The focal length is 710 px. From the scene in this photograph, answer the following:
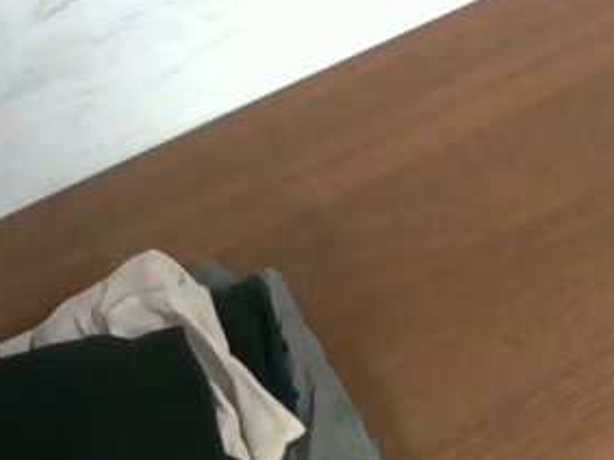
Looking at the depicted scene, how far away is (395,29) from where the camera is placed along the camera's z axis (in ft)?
2.281

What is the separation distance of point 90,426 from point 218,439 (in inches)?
2.54

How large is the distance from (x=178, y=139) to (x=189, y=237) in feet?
0.387

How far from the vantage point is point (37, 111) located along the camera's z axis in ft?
2.039

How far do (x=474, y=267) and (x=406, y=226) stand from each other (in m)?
0.068

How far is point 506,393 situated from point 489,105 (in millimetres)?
269

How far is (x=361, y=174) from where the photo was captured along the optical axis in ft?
2.016

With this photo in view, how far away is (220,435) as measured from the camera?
0.358 meters

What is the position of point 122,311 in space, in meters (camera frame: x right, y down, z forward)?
(-0.108, 0.049, 0.424)

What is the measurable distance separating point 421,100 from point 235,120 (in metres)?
0.179

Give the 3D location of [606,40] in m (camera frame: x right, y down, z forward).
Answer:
(0.275, -0.174, 0.634)

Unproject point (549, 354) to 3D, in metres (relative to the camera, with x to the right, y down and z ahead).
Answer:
(0.173, 0.088, 0.486)

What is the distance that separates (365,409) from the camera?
19.55 inches

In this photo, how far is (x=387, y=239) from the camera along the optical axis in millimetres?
572

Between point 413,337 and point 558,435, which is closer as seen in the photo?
point 558,435

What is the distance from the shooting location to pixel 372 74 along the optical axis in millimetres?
678

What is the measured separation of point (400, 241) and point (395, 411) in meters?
0.141

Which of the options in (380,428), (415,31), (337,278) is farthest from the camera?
(415,31)

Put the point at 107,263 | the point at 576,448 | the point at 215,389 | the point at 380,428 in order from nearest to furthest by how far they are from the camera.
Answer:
the point at 215,389, the point at 576,448, the point at 380,428, the point at 107,263

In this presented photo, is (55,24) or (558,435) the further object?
(55,24)

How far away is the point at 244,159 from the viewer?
656 millimetres

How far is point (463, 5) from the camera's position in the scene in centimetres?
70.2

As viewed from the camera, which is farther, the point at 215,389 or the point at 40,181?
the point at 40,181
